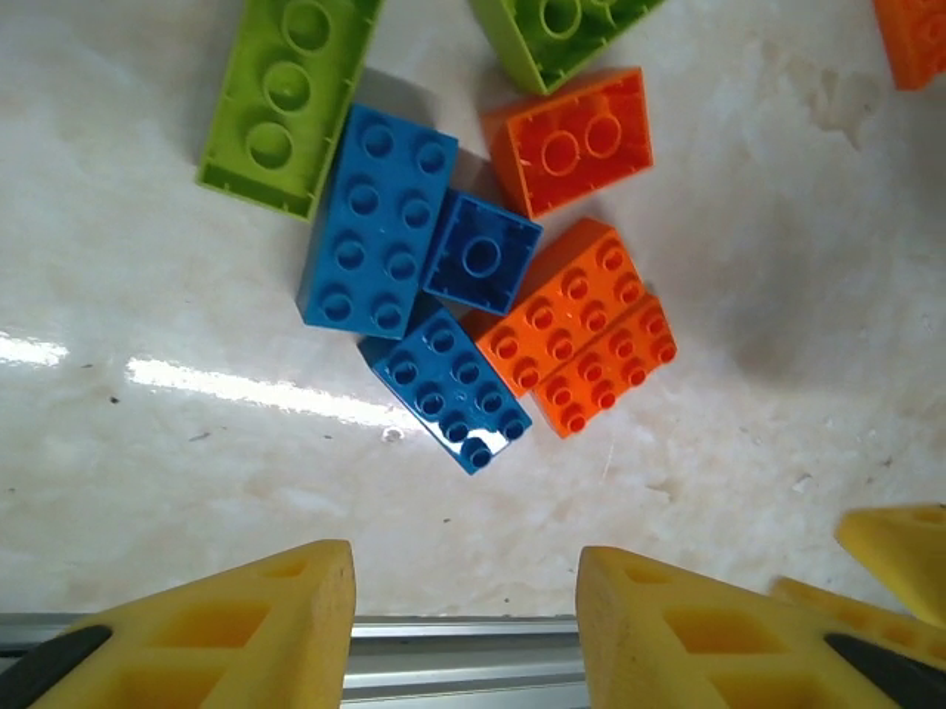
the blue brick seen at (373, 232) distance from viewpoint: 16.9cm
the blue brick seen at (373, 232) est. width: 3.3cm
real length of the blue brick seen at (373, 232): 6.2cm
